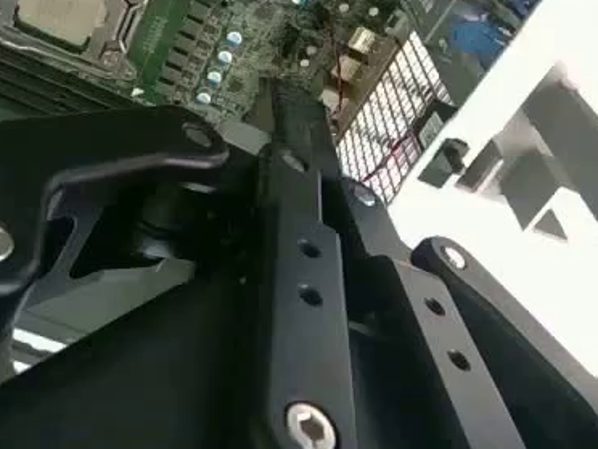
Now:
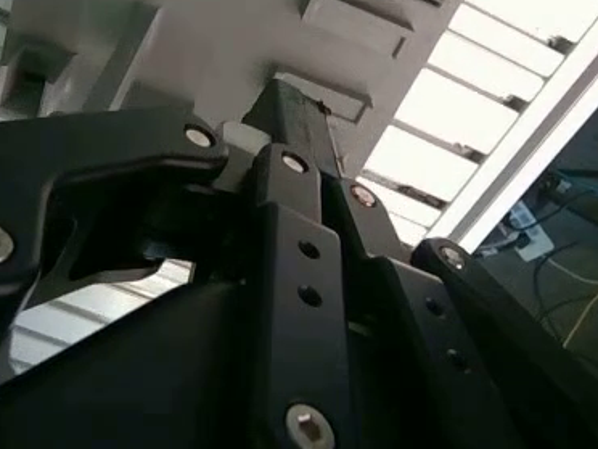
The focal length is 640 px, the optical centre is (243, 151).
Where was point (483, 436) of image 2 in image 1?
on the gripper
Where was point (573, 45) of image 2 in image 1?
out of view
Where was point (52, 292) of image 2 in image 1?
on the gripper
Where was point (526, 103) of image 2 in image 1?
out of view
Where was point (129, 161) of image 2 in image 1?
on the gripper
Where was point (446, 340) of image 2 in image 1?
on the gripper
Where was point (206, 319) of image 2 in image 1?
on the gripper
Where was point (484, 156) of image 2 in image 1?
out of view
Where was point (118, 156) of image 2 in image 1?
on the gripper
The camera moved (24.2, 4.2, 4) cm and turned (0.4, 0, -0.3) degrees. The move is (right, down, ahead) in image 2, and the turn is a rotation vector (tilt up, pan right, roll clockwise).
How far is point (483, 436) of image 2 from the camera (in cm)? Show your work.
Match in image 1: it moves with the camera, so can't triangulate
Depth by eye ≈ 7.5 cm
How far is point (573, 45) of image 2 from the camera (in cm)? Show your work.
Match in image 1: out of view, so can't triangulate
Depth by eye ≈ 34.7 cm
